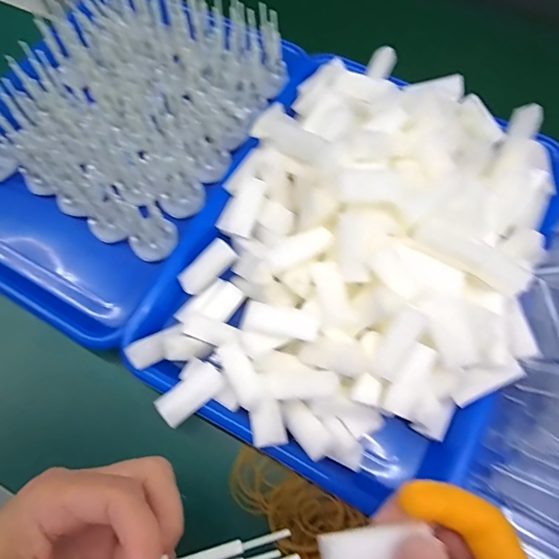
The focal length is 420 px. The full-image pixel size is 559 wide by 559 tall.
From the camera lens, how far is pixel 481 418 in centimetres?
29.2

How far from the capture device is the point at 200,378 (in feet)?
0.927

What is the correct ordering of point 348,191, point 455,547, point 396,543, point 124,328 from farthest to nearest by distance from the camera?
point 124,328
point 348,191
point 455,547
point 396,543

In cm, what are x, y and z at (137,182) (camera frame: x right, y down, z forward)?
(-12.2, -8.2, 35.3)

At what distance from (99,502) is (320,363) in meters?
0.148

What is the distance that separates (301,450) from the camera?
0.276m

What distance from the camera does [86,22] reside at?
0.360 metres

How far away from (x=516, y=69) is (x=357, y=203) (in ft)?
6.092

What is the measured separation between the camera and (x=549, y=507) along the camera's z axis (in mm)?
284

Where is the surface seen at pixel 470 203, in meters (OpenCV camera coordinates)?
(0.131, -0.053, 0.306)

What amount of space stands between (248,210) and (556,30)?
1.869m

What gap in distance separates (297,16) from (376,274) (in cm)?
165.0

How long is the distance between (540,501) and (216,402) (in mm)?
221

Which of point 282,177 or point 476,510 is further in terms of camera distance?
point 282,177

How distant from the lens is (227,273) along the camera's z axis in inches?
12.72

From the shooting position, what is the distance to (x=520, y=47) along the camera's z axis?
64.13 inches

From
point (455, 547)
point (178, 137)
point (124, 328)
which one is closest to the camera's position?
point (455, 547)

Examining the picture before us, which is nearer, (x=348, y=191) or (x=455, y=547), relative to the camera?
(x=455, y=547)

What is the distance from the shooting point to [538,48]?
5.377 ft

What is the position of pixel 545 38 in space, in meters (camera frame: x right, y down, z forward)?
(0.953, -0.870, 1.621)

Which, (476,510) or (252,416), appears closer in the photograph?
(476,510)

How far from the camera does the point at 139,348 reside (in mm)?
284

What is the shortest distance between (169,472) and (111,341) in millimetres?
130
